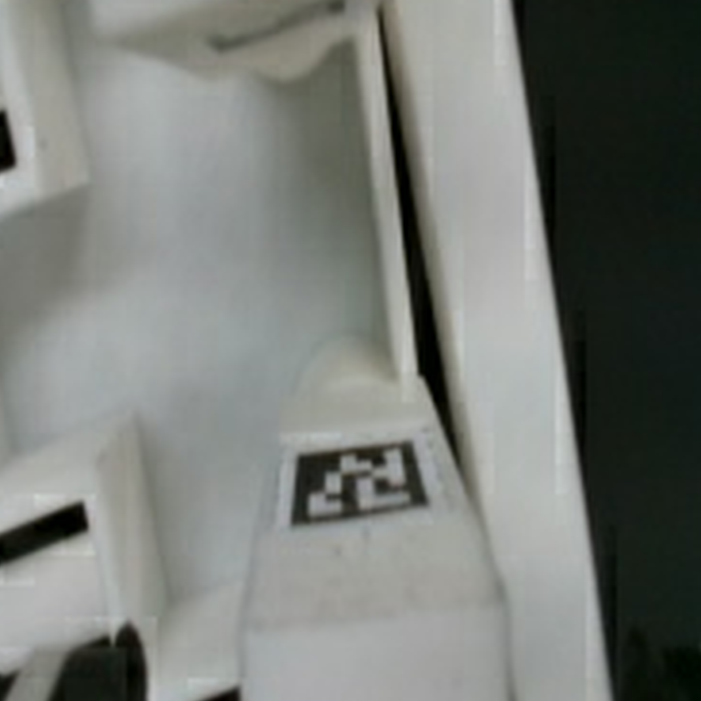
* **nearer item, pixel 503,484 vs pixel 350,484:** Pixel 350,484.
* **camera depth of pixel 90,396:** 14.8 centimetres.
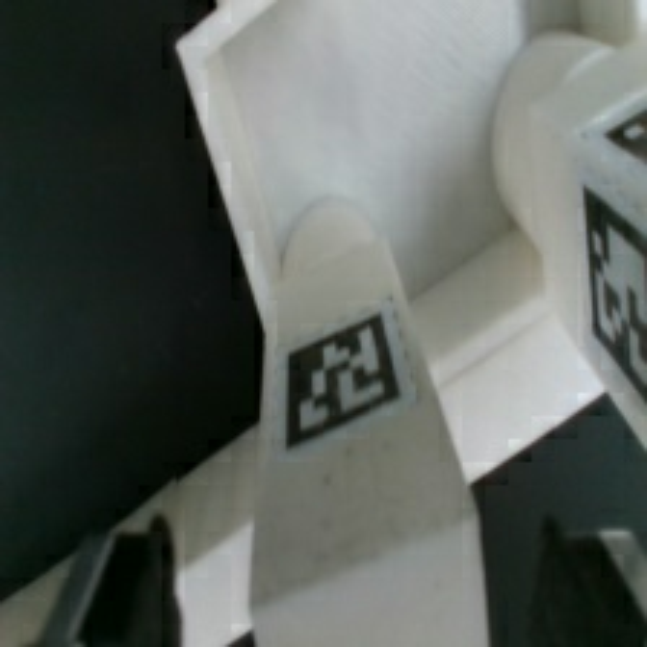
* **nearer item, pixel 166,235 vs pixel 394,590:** Pixel 394,590.
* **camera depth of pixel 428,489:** 6.3 centimetres.
